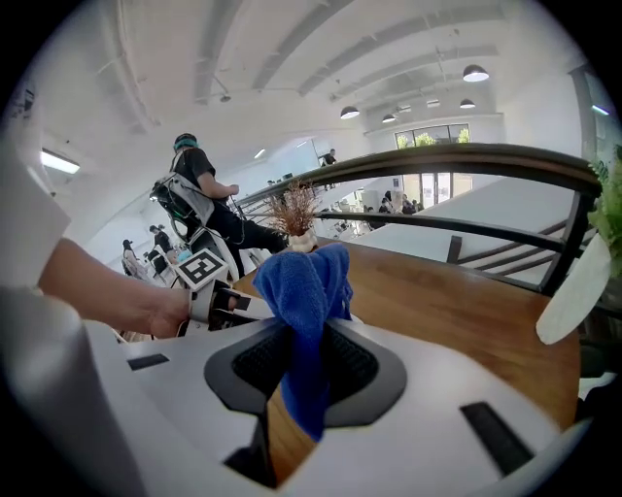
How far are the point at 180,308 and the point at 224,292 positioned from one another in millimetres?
62

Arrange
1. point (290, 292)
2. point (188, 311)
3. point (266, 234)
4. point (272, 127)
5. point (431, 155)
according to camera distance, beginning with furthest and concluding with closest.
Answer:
point (272, 127) → point (266, 234) → point (431, 155) → point (188, 311) → point (290, 292)

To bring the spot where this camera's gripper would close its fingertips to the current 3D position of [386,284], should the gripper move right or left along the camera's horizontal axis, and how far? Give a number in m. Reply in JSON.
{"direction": "right", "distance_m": 0.190}

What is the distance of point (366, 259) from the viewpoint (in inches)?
17.32

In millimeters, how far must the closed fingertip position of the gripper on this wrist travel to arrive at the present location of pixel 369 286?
290

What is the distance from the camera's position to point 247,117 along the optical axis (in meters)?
2.827

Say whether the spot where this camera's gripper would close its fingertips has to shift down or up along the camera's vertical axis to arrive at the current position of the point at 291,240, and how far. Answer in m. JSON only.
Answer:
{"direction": "up", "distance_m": 0.080}

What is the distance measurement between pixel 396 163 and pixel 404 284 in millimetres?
338

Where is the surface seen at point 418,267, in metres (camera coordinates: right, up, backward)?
(0.283, -0.055, -0.339)

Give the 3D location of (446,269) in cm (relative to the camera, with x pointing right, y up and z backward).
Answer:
(34.0, -5.7, -29.2)

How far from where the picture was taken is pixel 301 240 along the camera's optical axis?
1.866 feet

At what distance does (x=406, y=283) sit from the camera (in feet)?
1.023

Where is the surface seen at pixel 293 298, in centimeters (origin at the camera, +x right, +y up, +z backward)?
(-1.1, -3.2, -8.9)

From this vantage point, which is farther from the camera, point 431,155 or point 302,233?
point 302,233

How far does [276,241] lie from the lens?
1160mm

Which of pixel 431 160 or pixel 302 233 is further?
pixel 302 233

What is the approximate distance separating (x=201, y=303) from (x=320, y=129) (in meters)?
5.745

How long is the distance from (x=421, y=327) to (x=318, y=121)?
18.905 feet

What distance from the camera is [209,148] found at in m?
2.661

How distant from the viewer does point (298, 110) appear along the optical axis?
3.473 m

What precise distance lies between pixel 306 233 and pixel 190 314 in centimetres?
47.0

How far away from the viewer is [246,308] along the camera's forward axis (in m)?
0.186

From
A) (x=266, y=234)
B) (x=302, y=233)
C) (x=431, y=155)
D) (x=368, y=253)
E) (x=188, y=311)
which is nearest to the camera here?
(x=188, y=311)

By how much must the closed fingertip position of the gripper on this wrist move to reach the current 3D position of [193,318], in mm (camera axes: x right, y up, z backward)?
(-141, -37, -38)

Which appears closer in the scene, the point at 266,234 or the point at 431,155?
the point at 431,155

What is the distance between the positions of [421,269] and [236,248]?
101.8cm

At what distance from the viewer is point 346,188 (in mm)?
5253
